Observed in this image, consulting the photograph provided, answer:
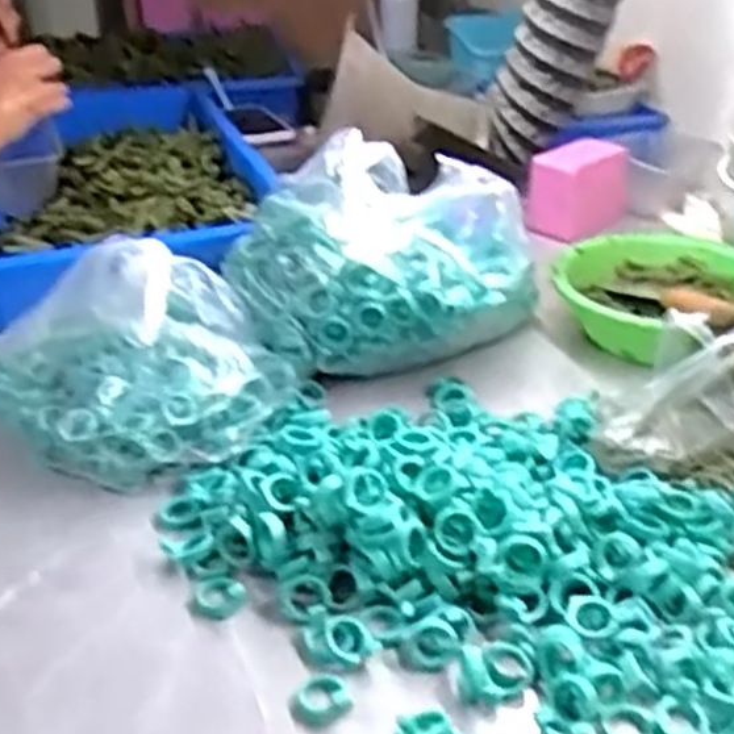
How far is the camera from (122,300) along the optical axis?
29.75 inches

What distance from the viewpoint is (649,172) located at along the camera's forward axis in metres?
1.188

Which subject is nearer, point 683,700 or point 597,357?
point 683,700

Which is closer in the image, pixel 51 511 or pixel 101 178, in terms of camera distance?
pixel 51 511

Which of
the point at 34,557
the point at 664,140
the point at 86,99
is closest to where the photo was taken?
the point at 34,557

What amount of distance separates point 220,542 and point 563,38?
2.465 feet

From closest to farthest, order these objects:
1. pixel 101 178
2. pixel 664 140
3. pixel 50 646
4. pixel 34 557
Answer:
pixel 50 646, pixel 34 557, pixel 101 178, pixel 664 140

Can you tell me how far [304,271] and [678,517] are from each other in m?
0.344

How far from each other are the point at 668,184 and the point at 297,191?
536mm

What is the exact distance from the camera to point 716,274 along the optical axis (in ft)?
3.036

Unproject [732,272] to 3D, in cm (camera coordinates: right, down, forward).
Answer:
(34.5, -8.9, 91.1)

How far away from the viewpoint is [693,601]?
573 mm

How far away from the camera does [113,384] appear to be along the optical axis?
726 millimetres

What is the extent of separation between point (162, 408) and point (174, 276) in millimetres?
114

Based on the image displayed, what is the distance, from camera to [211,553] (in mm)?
632

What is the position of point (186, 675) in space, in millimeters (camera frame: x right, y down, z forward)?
(-103, 177, 562)

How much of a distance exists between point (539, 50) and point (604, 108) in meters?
0.191

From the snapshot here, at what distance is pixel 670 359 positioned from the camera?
0.703 m

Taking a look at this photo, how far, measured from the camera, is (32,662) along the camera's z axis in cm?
57.4

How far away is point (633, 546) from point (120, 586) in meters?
0.325

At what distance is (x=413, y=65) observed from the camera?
1524 millimetres

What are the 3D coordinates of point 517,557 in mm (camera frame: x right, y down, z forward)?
(90, 114, 580)

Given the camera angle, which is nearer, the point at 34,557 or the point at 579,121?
the point at 34,557
